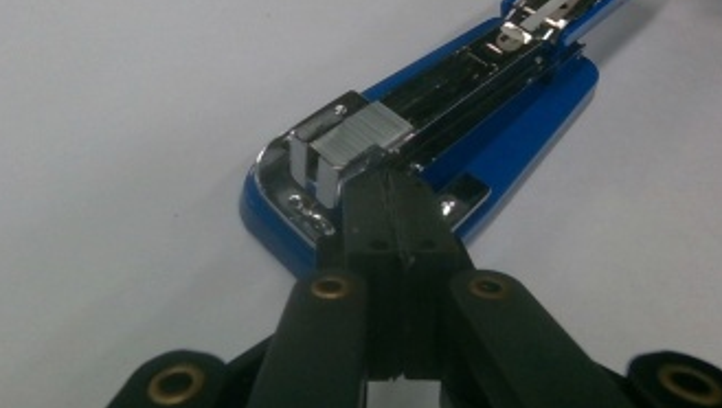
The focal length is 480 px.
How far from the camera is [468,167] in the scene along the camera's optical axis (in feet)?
0.46

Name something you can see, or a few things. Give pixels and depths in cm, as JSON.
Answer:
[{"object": "stapler", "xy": [529, 106], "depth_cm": 15.9}]

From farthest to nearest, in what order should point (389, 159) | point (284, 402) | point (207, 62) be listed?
point (207, 62) → point (389, 159) → point (284, 402)

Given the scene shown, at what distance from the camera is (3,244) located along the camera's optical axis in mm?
125

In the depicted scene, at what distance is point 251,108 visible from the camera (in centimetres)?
16.3

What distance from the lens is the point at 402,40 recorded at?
0.634ft

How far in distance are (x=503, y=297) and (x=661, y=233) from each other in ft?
0.35

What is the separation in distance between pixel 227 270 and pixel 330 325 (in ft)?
0.23

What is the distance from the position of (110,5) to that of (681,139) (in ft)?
0.75

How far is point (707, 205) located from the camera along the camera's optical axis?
15.7cm

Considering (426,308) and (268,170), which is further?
(268,170)

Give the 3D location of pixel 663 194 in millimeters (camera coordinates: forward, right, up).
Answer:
(158, 97, 3)

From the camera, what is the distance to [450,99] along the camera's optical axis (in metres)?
0.13

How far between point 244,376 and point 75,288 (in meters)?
0.08

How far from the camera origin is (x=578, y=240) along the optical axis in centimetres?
14.5

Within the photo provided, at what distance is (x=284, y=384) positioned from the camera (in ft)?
0.18

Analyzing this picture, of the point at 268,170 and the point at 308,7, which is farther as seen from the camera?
the point at 308,7

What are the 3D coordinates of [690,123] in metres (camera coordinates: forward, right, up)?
(0.179, 0.121, 0.030)
